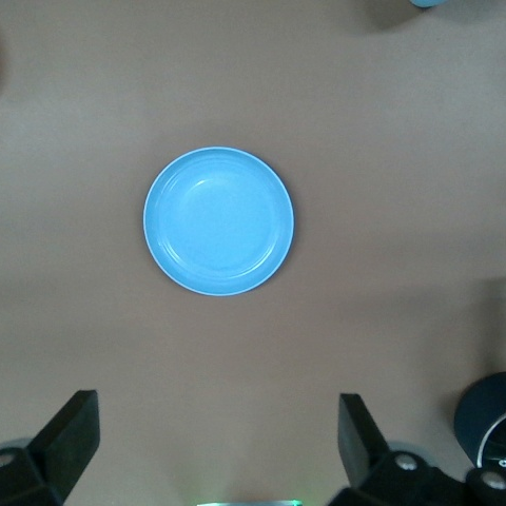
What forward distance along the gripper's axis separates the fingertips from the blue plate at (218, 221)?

40.4 centimeters

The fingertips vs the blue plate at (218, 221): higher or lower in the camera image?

lower

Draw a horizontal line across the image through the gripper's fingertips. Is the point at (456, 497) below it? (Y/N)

Y

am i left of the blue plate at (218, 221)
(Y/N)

N

